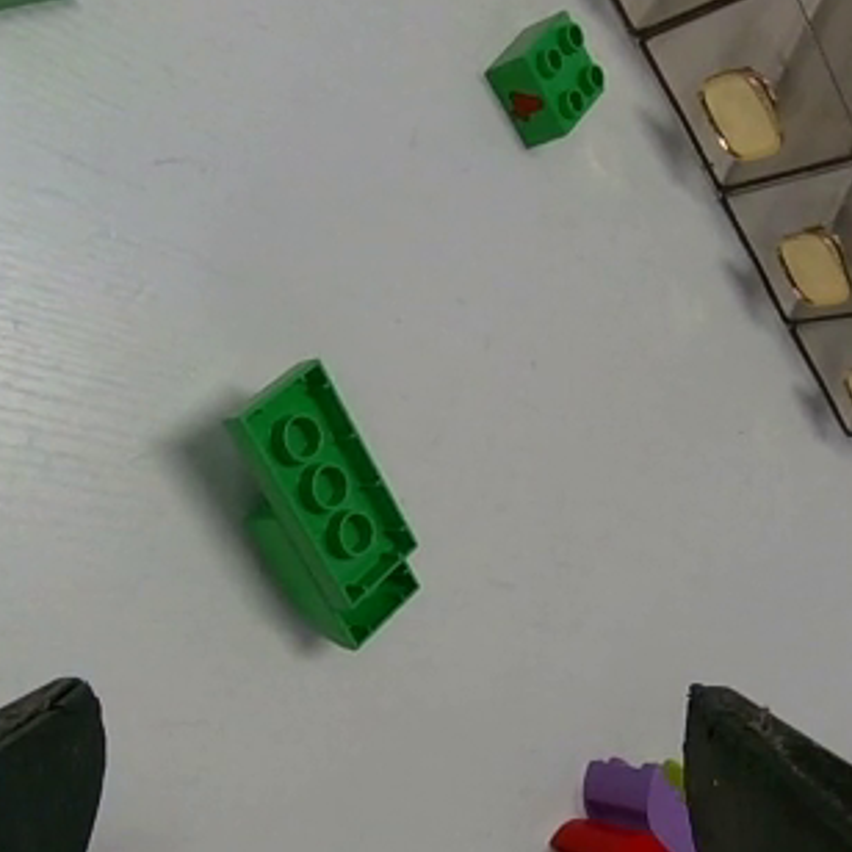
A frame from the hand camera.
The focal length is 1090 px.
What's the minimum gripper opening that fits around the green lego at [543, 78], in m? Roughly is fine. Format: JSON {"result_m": 0.04}
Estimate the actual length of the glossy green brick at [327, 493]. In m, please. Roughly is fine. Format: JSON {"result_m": 0.06}
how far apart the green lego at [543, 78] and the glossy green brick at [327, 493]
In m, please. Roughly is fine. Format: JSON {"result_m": 0.18}
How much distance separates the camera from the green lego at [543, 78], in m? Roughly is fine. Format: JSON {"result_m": 0.37}
